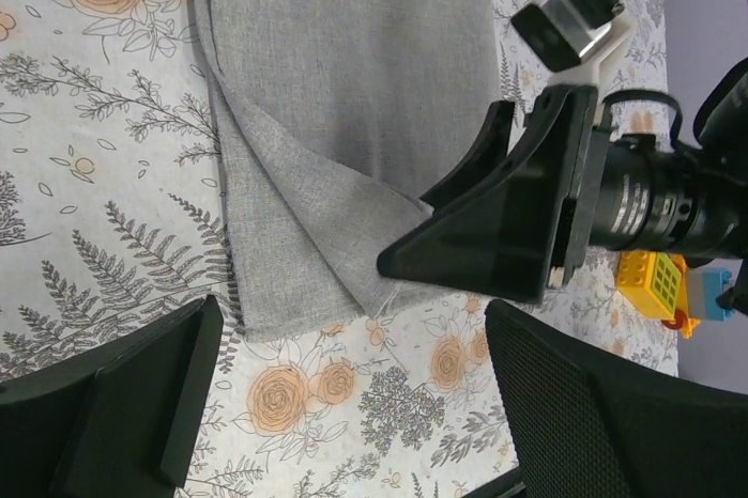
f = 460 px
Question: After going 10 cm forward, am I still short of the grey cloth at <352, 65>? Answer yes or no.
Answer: Yes.

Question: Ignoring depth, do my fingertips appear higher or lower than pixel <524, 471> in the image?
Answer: Higher.

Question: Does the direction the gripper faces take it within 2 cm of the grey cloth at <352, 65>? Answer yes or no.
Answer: No.

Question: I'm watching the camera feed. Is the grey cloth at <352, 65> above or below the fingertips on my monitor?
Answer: Above.

